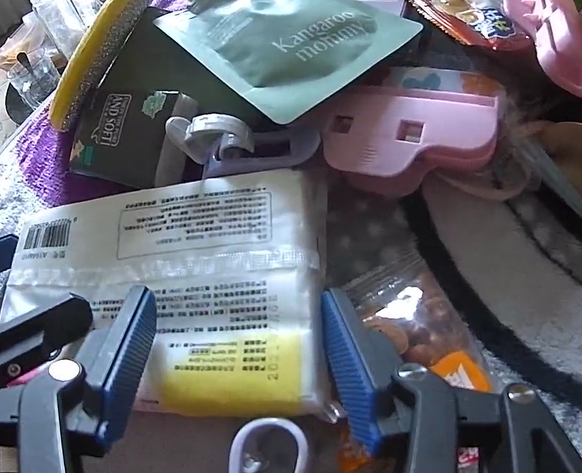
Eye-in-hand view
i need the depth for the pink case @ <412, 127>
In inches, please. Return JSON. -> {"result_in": 5.4}
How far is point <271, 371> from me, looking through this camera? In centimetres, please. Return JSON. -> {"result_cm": 10.7}
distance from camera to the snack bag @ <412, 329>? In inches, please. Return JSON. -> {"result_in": 4.6}
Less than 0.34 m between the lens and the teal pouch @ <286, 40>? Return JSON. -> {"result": true}
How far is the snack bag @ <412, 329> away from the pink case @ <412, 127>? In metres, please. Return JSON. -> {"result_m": 0.073}
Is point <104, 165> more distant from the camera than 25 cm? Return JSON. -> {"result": false}
